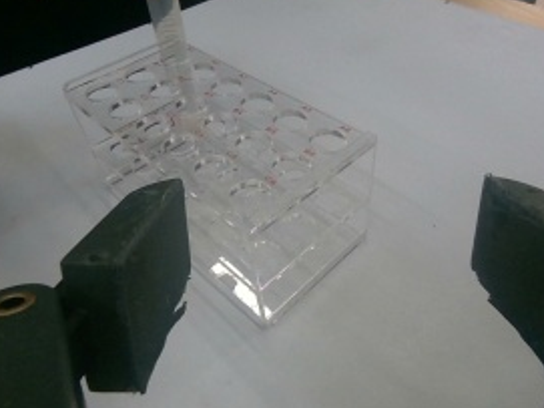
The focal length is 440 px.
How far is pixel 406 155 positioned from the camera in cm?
29.0

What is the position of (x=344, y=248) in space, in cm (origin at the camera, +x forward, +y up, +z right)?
(23.4, -2.4, 3.9)

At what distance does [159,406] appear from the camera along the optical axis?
19.0cm

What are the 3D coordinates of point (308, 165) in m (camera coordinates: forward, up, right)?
(0.187, 0.016, 0.016)

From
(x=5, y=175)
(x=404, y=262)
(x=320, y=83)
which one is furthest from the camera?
(x=320, y=83)

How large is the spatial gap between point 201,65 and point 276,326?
151mm

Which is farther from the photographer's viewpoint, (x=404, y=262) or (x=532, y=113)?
(x=532, y=113)

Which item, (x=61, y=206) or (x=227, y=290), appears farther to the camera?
(x=61, y=206)

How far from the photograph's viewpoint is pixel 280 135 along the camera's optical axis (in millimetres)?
203

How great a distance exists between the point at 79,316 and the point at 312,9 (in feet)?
1.503

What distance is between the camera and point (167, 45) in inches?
9.79

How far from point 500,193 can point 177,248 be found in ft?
0.234

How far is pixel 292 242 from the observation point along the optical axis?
0.699 ft

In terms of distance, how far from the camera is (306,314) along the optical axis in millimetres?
215

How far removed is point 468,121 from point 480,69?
0.079 metres

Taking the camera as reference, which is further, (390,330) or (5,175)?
(5,175)

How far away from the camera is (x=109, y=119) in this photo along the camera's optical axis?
0.225 m

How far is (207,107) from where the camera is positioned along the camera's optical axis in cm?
22.5

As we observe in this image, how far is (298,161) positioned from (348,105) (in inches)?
6.48

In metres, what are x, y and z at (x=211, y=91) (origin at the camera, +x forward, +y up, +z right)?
(0.235, 0.060, -0.032)

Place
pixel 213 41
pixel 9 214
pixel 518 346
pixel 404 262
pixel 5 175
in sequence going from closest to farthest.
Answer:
pixel 518 346
pixel 404 262
pixel 9 214
pixel 5 175
pixel 213 41

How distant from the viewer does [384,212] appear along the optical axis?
25.8 cm

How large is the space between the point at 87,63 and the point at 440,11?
353 mm
